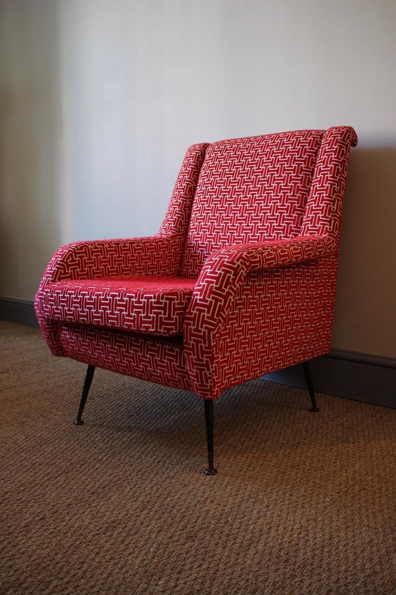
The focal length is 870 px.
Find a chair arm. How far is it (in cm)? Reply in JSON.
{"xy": [227, 288], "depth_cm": 265.3}
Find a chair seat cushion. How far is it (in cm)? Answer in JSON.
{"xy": [121, 303], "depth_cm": 277.2}
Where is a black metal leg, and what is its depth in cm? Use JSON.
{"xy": [209, 437], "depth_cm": 277.2}
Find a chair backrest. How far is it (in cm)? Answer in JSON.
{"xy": [250, 192], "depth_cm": 336.5}
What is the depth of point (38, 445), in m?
2.997
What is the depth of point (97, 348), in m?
2.961
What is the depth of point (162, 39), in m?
4.106
